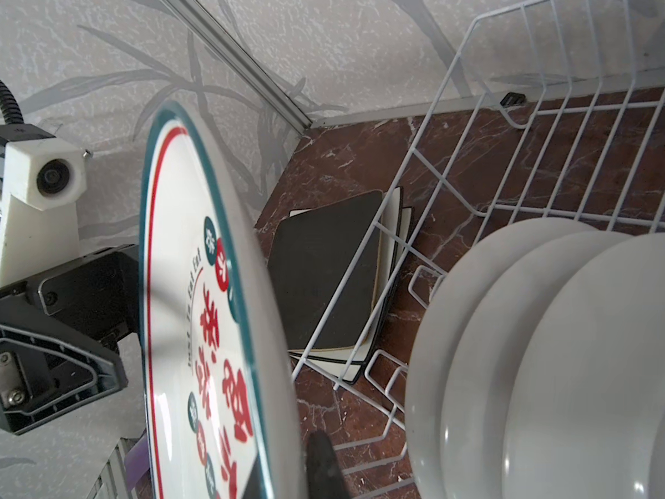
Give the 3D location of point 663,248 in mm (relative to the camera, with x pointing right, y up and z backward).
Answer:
(153, 1, -195)

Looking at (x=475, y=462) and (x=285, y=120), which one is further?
(x=285, y=120)

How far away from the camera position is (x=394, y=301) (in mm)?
463

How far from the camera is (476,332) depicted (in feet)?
0.636

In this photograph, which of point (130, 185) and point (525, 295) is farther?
point (130, 185)

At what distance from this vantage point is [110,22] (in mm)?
587

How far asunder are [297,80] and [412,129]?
0.919 feet

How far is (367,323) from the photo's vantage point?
0.397 meters

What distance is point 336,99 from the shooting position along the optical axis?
28.67 inches

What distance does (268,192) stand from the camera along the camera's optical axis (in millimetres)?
843

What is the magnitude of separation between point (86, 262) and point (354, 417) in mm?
320

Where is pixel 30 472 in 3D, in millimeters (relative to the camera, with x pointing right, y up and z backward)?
(-544, -376, -631)

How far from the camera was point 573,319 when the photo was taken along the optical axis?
176mm

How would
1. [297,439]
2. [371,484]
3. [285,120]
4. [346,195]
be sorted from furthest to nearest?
1. [285,120]
2. [346,195]
3. [371,484]
4. [297,439]

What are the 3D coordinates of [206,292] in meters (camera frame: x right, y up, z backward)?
(-0.053, -0.017, -0.151)

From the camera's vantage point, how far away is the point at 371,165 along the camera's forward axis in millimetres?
610

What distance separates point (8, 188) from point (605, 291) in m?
0.290

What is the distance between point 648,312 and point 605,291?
0.017 metres

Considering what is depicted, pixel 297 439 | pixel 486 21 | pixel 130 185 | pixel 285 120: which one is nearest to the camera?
pixel 297 439

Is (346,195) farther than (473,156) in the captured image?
Yes

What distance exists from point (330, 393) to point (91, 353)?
0.338 meters

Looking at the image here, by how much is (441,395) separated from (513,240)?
0.296ft

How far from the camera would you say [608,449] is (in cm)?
16.6
